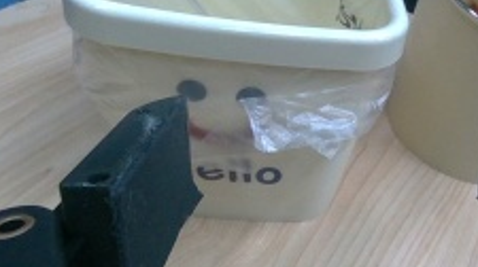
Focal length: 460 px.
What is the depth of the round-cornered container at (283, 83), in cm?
20.7
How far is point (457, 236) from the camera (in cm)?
30.7
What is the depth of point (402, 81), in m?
0.351
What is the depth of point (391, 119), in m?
0.375
